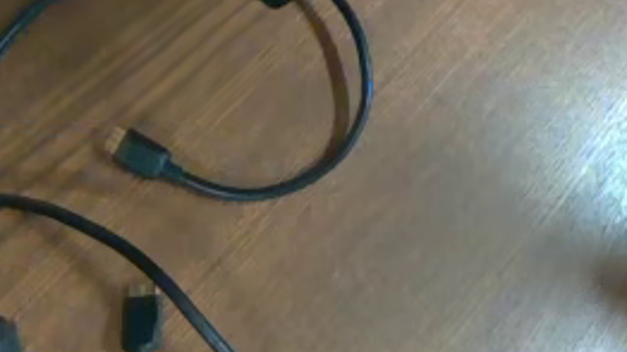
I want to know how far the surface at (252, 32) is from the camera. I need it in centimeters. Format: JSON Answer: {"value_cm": 38.1}
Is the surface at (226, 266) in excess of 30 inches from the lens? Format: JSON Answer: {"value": false}
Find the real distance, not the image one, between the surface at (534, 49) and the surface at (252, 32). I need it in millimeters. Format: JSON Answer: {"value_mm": 151}
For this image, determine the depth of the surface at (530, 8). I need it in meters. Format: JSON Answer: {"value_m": 0.412}
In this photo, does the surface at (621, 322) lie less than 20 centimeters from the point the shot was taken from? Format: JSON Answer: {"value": false}
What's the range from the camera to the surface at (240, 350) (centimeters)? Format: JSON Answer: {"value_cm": 34.7}
